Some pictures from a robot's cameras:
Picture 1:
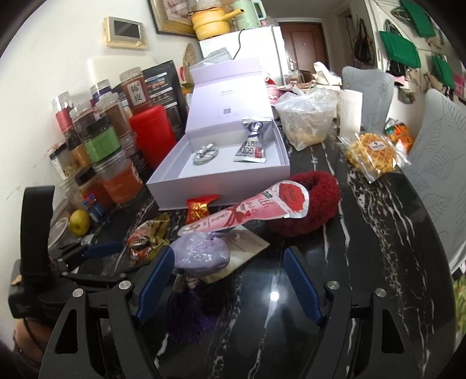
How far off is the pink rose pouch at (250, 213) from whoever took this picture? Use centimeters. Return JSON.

{"result_cm": 18.6}

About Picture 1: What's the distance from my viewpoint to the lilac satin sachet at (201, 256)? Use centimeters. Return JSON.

{"result_cm": 13.1}

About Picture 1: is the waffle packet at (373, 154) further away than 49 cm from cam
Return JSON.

{"result": false}

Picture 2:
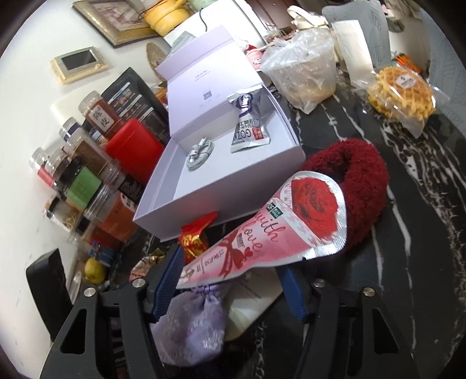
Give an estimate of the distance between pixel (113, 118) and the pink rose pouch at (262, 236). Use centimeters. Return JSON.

{"result_cm": 37.7}

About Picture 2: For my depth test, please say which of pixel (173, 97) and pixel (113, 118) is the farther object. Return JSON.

{"result": "pixel (173, 97)"}

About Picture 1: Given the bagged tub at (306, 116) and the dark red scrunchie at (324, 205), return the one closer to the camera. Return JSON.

{"result": "dark red scrunchie"}

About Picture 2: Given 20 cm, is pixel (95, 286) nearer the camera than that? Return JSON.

{"result": false}

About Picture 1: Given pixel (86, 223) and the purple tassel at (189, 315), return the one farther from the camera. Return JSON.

{"result": "pixel (86, 223)"}

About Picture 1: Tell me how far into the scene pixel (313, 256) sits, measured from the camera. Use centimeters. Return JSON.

{"result_cm": 18.0}

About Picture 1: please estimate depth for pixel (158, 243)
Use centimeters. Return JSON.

{"result_cm": 20.1}

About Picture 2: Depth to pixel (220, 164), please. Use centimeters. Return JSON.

{"result_cm": 28.3}

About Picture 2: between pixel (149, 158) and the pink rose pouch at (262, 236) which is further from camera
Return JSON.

{"result": "pixel (149, 158)"}

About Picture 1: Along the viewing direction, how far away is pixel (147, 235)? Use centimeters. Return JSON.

{"result_cm": 20.2}

